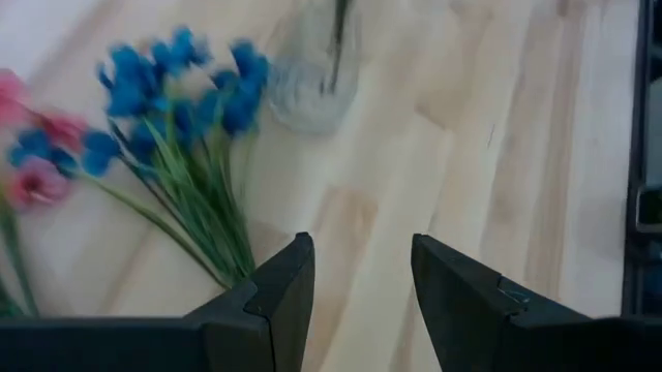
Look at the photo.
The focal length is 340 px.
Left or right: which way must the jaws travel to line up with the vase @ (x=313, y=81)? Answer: left
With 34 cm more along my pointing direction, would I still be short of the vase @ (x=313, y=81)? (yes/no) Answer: no
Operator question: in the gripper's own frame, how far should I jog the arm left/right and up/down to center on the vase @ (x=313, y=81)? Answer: left: 2.8 cm and up: 4.5 cm
